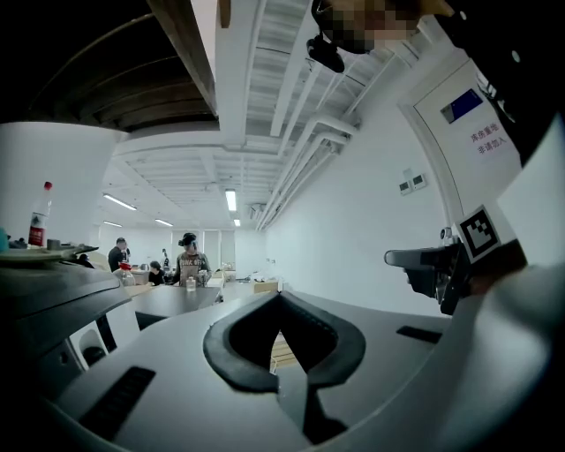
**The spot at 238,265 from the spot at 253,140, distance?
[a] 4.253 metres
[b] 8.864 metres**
[a]

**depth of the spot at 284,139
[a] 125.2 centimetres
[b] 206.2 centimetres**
[a]

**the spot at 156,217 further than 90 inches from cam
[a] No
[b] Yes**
[b]

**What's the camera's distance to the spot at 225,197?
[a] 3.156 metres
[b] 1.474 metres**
[a]

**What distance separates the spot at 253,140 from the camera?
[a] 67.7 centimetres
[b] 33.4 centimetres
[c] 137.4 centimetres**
[c]

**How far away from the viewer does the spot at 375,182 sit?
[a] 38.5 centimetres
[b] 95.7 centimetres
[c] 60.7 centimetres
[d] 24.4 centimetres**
[b]

